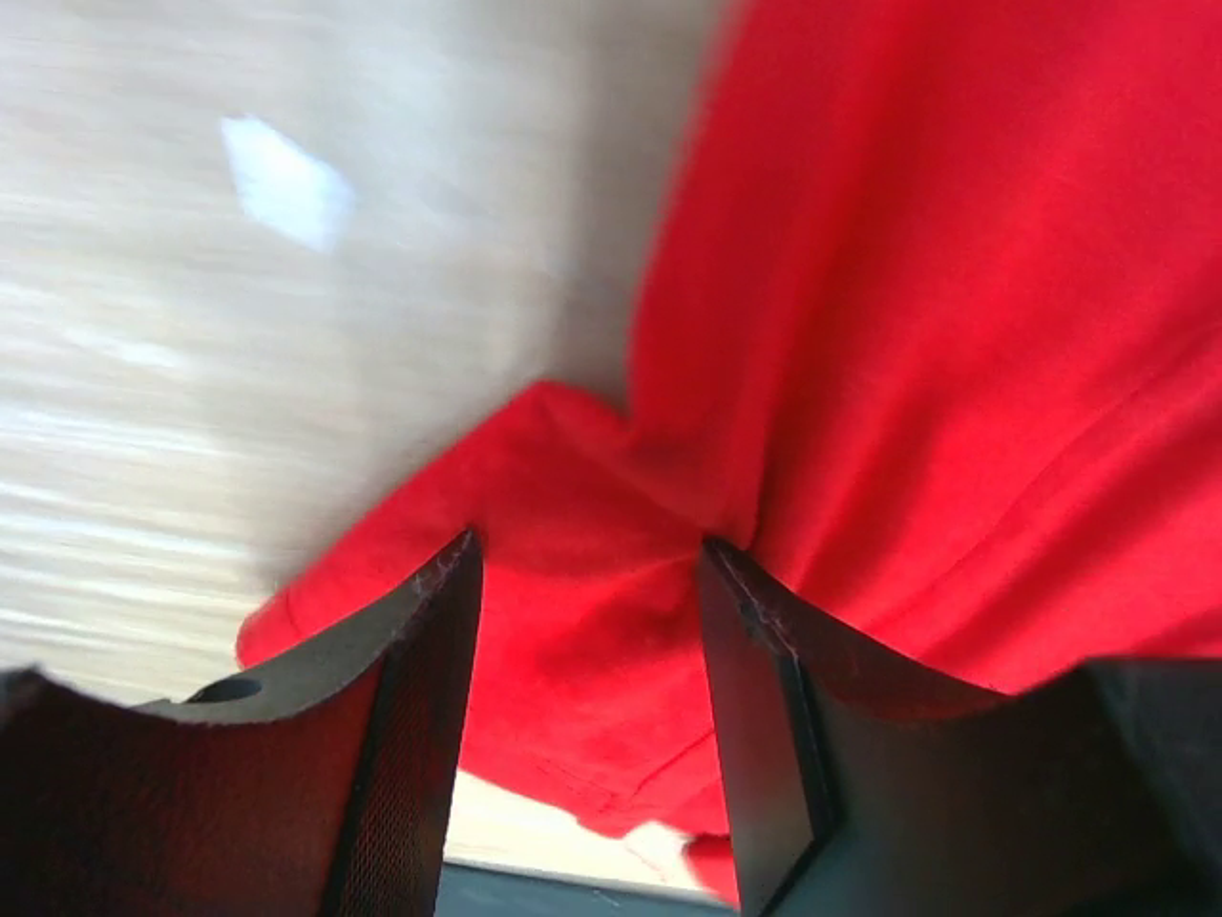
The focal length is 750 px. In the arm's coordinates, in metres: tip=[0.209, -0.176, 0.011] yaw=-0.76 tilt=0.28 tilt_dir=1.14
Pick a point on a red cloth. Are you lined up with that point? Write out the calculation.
Red cloth: pixel (927, 344)
Spot straight below the gripper: (596, 553)
Gap right in the image ≈ 0.054 m
Gap up in the image ≈ 0.048 m
Image right, in the arm's axes = (cos(yaw), sin(yaw)) = (cos(-0.76), sin(-0.76)) = (0.725, -0.689)
Image up, in the arm's axes = (-sin(yaw), cos(yaw)) = (0.689, 0.725)
Move = gap right × image right + gap up × image up = 0.054 × (0.725, -0.689) + 0.048 × (0.689, 0.725) = (0.072, -0.002) m
New position = tip + move = (0.209, -0.176) + (0.072, -0.002) = (0.281, -0.178) m
Length of the move = √(0.072² + (-0.002)²) = 0.072 m
Lined up (within 0.02 m)? 0.072 ≥ 0.02, so no
